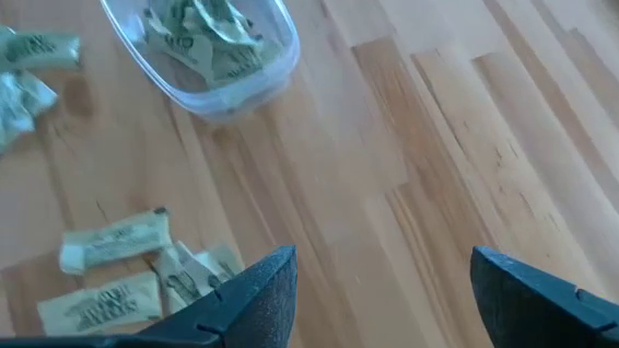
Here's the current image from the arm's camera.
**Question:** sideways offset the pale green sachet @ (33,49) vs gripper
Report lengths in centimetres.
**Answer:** 23.5 centimetres left

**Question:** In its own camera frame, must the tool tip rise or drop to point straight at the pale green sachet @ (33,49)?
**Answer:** up

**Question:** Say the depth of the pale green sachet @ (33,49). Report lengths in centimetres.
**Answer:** ~24.5 centimetres

